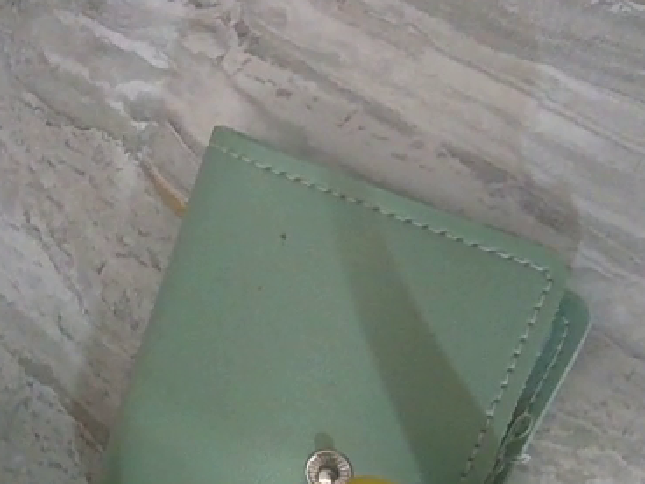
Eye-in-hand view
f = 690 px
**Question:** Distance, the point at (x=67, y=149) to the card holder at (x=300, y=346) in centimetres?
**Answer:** Approx. 7.7cm

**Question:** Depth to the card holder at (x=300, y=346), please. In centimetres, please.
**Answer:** Approx. 12.5cm

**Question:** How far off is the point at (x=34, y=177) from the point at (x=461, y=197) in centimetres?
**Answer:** Approx. 10.1cm

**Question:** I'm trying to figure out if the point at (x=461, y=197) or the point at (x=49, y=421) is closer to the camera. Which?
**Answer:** The point at (x=461, y=197)

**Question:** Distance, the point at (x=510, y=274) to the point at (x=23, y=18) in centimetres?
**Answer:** Approx. 12.6cm

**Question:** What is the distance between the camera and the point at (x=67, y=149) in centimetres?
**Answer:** Approx. 16.1cm

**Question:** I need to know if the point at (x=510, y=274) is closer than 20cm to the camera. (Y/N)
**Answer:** Y

